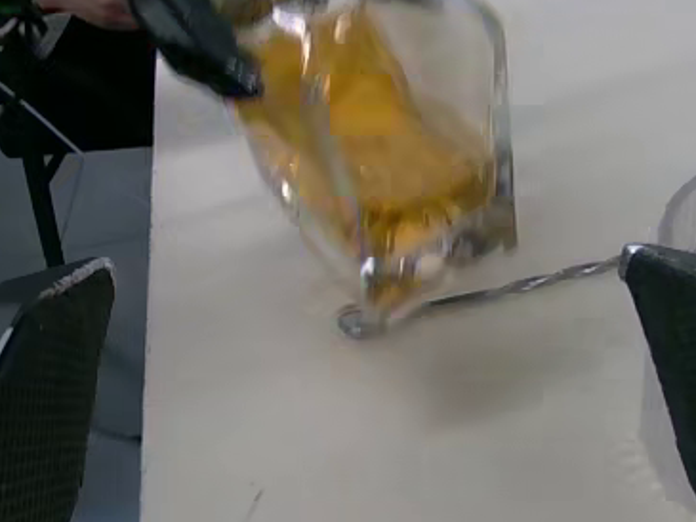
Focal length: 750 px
The distance of the long thin silver spoon at (492, 288) from pixel (220, 353) is about 0.12 m.
Measured in 3D, the distance from pixel (172, 307) to pixel (187, 29) is 0.16 m.
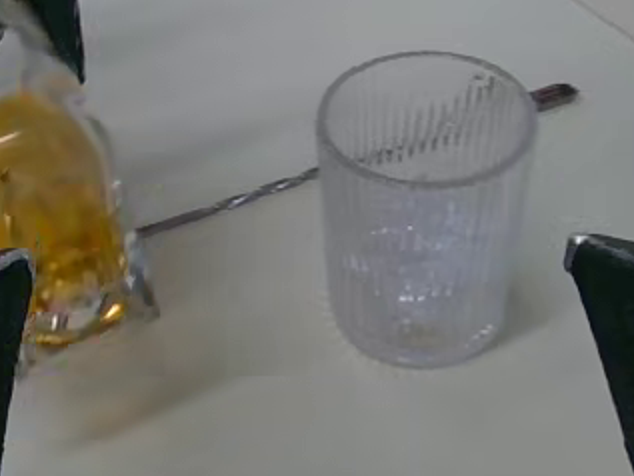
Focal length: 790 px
The distance of the bottle at (1, 177) from pixel (249, 319) is about 0.12 m.
Measured in 3D, the distance from pixel (257, 169) to pixel (279, 243) is 0.05 m.
